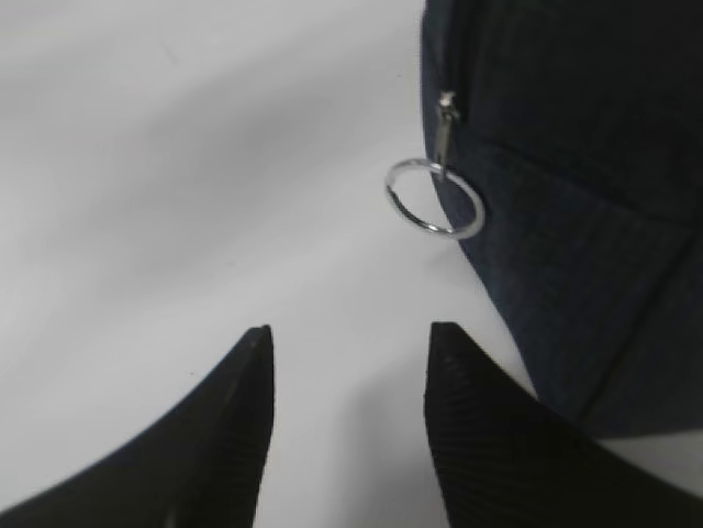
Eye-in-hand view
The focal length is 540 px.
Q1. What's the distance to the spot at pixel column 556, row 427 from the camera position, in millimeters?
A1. 79 millimeters

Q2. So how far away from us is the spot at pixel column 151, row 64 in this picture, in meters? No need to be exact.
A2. 0.33 meters

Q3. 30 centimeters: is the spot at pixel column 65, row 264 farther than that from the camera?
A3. nope

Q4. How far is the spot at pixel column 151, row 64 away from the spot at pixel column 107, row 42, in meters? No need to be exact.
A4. 0.05 meters

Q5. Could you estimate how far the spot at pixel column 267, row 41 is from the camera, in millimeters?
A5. 327 millimeters

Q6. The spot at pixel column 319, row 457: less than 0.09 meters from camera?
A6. nope

